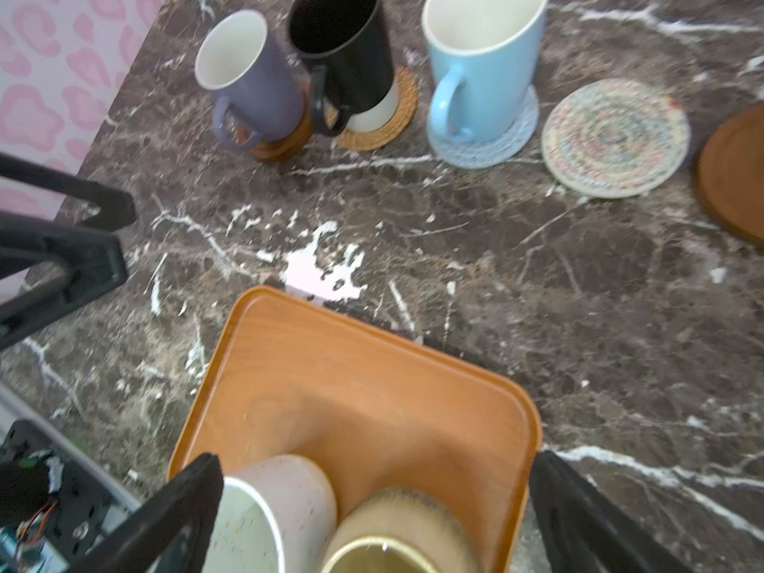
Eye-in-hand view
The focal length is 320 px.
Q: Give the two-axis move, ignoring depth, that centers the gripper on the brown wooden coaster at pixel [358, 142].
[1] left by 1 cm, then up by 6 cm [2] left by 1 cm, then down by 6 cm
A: [1] left by 1 cm, then up by 6 cm
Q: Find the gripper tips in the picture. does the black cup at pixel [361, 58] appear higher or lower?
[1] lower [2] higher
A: [2] higher
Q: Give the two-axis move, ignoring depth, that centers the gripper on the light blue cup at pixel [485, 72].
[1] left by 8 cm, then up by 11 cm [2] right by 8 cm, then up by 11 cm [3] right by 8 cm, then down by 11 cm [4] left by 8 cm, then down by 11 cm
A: [2] right by 8 cm, then up by 11 cm
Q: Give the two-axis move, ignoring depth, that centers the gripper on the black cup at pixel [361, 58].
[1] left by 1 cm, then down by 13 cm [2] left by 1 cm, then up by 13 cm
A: [2] left by 1 cm, then up by 13 cm
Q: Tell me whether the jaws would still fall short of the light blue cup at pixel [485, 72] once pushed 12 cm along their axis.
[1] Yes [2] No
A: [1] Yes
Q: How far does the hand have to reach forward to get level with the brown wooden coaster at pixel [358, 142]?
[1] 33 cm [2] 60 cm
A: [1] 33 cm
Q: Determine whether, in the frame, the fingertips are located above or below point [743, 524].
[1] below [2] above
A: [2] above
